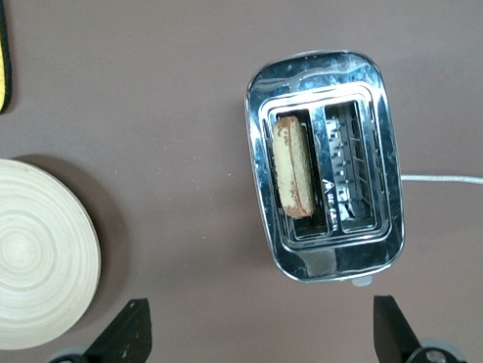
The arm's lateral step to align the jaws with the bread located at (294, 164) is 20 mm to the right.
The arm's lateral step to align the jaws with the toaster located at (325, 164) is 53 mm to the right.
In the gripper's frame, the toaster located at (325, 164) sits relative to its pointing line, up or down, at 33 mm up.
In the gripper's forward direction, the gap from the tips to the toaster located at (325, 164) measures 243 mm.
In image space, the end effector points at the bread located at (294, 164) after moving up.
